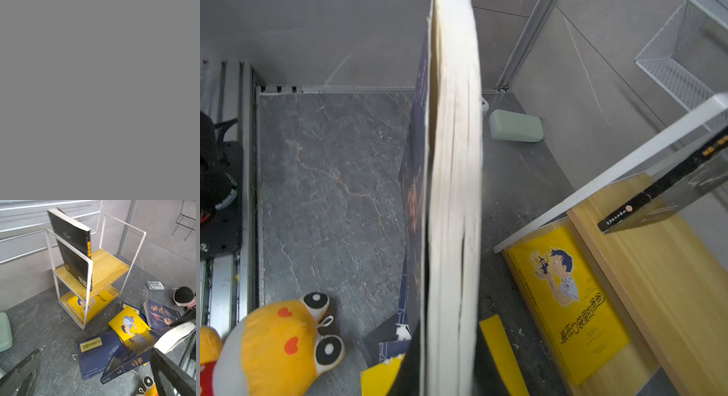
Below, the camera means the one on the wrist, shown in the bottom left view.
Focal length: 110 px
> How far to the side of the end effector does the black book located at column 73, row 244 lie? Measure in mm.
Close to 54 millimeters left.
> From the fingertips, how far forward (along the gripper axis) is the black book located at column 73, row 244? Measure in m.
Close to 0.244 meters.
